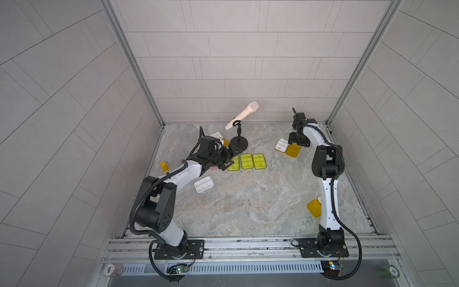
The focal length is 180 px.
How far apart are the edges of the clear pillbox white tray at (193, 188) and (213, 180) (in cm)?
10.8
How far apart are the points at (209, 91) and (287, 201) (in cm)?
76.2
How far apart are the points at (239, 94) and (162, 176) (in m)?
0.739
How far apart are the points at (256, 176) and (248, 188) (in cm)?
7.9
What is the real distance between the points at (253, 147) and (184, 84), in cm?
56.3
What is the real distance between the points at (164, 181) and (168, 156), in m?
0.593
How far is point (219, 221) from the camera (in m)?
0.818
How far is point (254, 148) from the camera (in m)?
1.095
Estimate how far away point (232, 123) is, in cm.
95.0
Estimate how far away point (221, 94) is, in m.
1.088
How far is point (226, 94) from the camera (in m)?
1.098
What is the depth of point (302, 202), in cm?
87.4
